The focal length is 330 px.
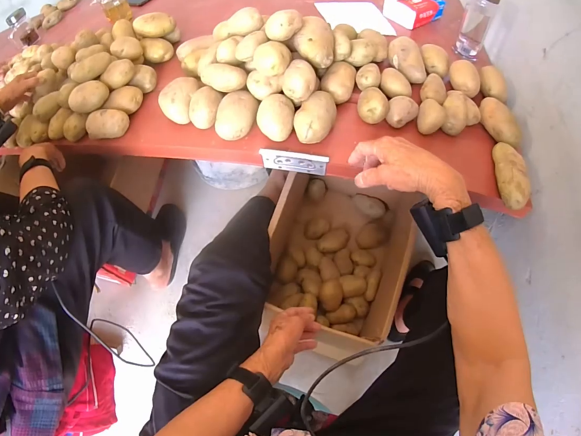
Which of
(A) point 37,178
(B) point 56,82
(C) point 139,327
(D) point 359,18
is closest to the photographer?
(A) point 37,178

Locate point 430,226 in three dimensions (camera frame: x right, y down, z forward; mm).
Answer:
(165, 7, 359)

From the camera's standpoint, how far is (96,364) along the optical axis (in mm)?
504

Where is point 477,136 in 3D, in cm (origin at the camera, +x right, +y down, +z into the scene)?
(34.4, -15.5, 51.5)

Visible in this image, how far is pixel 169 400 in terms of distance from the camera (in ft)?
1.193

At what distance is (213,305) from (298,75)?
353mm

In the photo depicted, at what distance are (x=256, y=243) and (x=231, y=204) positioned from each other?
0.363 metres

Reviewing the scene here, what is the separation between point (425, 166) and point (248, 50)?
318 millimetres

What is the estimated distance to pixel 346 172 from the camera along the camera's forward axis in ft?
1.623

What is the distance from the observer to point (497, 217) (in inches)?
23.80

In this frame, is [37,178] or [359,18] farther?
[359,18]

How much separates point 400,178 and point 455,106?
247mm

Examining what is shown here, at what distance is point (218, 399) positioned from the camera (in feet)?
1.091

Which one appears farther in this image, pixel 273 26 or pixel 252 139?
pixel 252 139

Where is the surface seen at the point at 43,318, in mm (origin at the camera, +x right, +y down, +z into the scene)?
(-340, 133, 341)

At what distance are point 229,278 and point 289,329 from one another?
116 millimetres

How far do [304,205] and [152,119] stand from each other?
471 millimetres

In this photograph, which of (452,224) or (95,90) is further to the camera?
(95,90)

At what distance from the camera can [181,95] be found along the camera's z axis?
0.489 meters

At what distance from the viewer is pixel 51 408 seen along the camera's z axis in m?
0.321

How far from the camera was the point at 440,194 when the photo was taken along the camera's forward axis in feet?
1.048

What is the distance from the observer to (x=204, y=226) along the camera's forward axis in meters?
0.853

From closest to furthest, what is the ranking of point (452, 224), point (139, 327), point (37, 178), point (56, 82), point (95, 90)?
point (452, 224) < point (37, 178) < point (95, 90) < point (56, 82) < point (139, 327)
